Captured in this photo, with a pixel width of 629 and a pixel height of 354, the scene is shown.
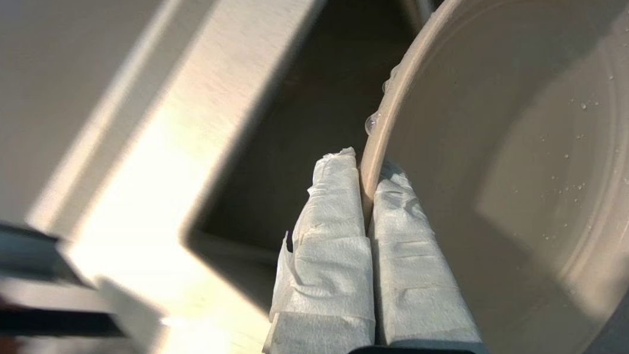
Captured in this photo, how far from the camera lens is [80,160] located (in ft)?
1.433

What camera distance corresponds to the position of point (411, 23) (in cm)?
51.0

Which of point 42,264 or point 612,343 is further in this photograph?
point 42,264

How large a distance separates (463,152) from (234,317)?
9.17 inches

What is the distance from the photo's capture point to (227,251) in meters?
0.403

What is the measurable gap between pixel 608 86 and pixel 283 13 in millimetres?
310

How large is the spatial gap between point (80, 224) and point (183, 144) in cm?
17.0

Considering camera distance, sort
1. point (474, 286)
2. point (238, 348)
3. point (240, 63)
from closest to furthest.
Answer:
point (474, 286)
point (238, 348)
point (240, 63)

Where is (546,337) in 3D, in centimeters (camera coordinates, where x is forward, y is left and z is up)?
(17.2, -10.9, -7.5)

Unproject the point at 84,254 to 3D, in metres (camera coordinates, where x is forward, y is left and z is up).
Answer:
(0.432, 0.261, -0.088)

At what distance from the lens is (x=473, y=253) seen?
0.160 m

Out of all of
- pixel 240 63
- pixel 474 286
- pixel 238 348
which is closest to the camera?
pixel 474 286

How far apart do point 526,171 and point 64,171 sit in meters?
0.464

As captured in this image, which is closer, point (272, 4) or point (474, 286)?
point (474, 286)

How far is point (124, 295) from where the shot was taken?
1.233 ft

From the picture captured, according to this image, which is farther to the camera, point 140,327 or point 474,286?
point 140,327

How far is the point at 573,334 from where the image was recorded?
6.75 inches

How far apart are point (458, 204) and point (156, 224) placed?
32.5 cm

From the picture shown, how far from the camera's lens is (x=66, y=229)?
17.61 inches

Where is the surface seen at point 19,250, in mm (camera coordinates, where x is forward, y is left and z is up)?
(461, 357, -89)

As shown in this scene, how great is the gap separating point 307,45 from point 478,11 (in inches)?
11.70

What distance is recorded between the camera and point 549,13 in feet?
0.450

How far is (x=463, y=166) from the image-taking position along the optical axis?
149mm
